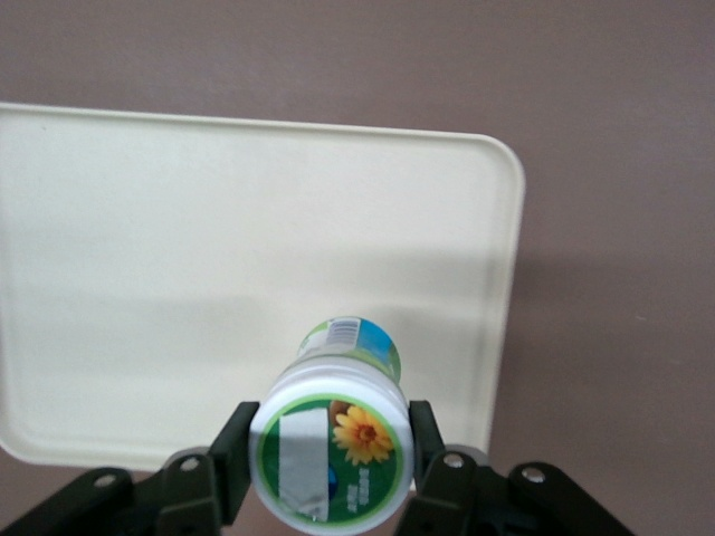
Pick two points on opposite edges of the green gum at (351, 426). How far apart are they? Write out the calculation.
Physical size ≈ 5.0 cm
Edges: (249, 426), (410, 426)
Size in pixels = 410 − 249 = 161 px
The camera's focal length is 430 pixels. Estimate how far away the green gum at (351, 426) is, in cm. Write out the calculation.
Distance = focal length × physical size ÷ size in pixels = 430 × 5.0 ÷ 161 = 13.4 cm
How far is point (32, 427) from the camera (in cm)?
34.1
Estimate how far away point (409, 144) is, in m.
0.294
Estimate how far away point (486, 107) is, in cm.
29.0
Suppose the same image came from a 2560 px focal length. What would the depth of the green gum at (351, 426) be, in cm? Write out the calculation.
Distance = focal length × physical size ÷ size in pixels = 2560 × 5.0 ÷ 161 = 79.5 cm
